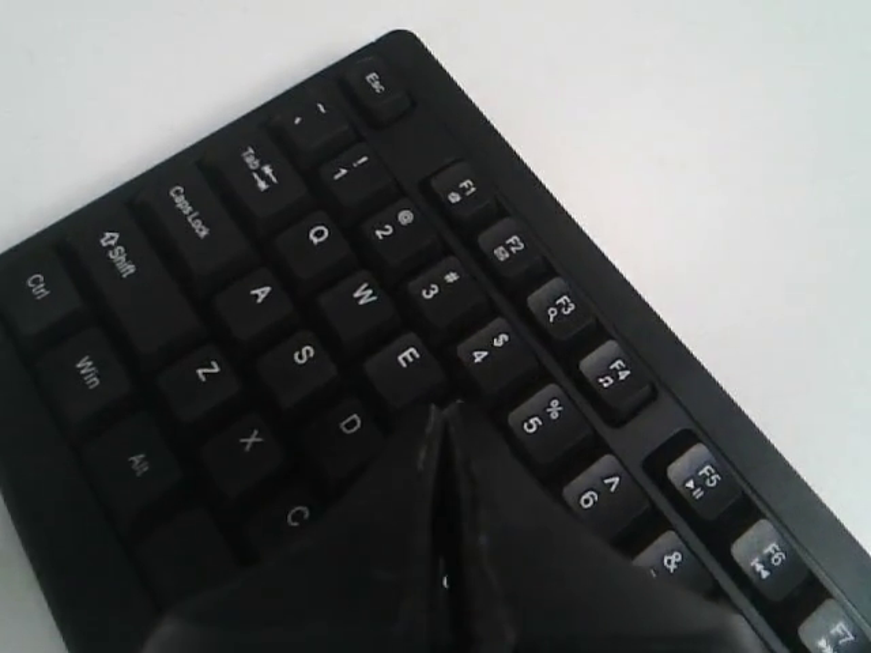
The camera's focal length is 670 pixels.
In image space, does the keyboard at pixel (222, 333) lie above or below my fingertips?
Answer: above
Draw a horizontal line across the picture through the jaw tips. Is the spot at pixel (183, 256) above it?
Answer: yes
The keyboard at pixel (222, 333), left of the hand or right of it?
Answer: left
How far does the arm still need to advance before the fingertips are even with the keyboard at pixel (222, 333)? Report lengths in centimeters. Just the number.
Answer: 4.0
